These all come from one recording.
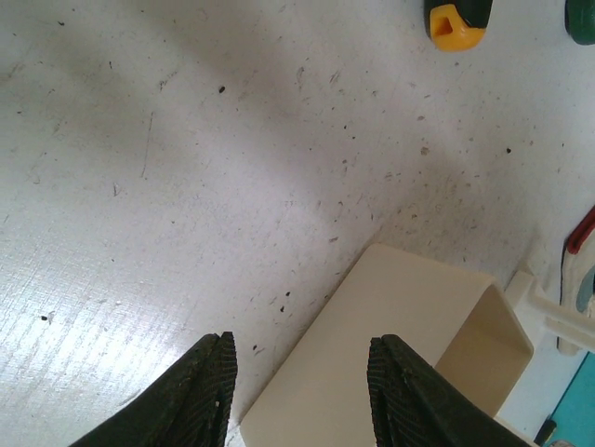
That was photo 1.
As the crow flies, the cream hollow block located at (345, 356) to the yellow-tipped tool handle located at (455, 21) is 164 mm.
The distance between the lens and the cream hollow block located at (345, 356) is 175 mm.
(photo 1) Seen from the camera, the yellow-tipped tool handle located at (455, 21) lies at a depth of 163 mm.
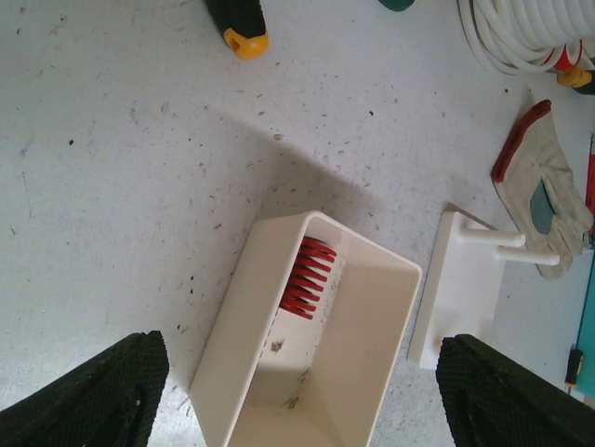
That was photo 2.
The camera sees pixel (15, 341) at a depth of 185 mm.
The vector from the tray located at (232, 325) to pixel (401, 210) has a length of 200 mm.
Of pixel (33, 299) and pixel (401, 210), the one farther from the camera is pixel (401, 210).
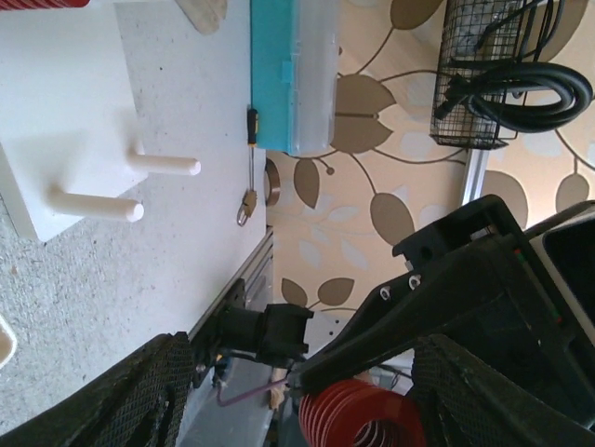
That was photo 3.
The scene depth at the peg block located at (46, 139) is 223 mm.
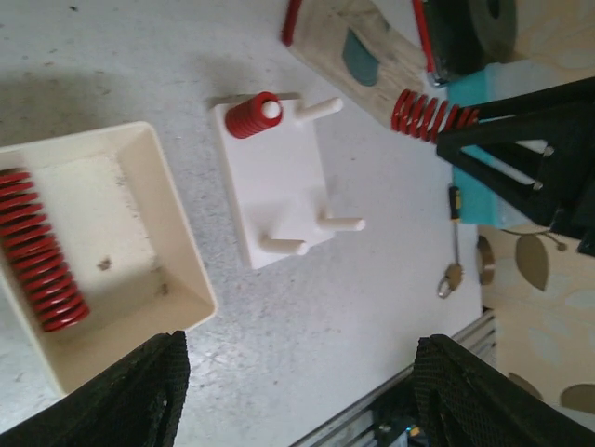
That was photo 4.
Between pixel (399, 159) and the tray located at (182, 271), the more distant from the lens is pixel (399, 159).
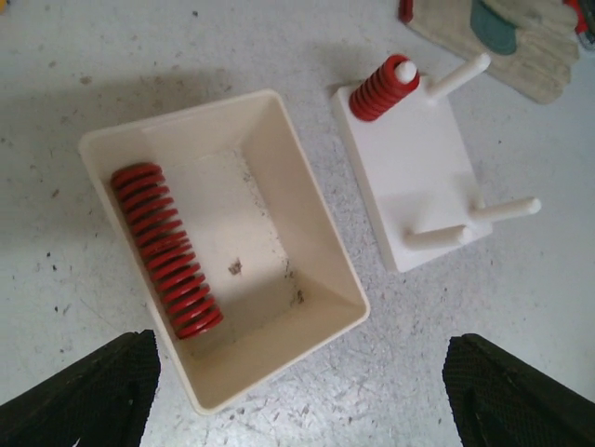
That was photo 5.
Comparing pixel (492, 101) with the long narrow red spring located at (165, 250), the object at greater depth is pixel (492, 101).
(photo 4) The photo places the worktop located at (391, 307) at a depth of 535 mm.
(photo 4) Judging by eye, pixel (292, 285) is 411 mm from the camera.
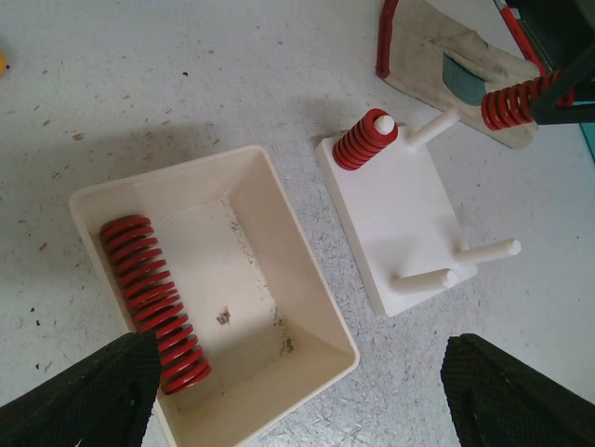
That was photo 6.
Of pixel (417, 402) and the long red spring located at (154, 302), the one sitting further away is pixel (417, 402).
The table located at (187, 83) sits 291 mm from the camera.
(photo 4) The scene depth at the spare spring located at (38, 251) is 231 mm.
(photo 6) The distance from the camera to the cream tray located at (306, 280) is 226 mm.
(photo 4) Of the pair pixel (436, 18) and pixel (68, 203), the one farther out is pixel (436, 18).
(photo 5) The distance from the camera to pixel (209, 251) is 251 mm.
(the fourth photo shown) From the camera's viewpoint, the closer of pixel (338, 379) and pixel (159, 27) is pixel (159, 27).
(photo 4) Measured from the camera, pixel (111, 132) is 226 mm away.
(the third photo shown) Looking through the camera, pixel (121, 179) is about 293 mm away.
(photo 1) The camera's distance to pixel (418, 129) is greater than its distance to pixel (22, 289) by 85 mm.
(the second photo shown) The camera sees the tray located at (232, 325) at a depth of 218 mm.
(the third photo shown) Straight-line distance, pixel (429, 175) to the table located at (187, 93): 524 mm.
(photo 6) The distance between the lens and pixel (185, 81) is 291 mm.
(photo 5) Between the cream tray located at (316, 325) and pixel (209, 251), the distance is 90 mm.
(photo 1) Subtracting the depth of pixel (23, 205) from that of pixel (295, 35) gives 33 mm.
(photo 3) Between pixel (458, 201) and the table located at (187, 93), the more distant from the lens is pixel (458, 201).
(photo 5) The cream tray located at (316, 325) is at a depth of 221 mm.
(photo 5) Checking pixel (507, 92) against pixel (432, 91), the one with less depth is pixel (432, 91).
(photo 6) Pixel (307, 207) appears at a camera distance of 310 mm.
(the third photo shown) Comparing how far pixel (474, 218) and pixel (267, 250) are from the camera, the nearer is pixel (474, 218).
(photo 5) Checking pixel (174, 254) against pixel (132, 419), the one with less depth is pixel (132, 419).
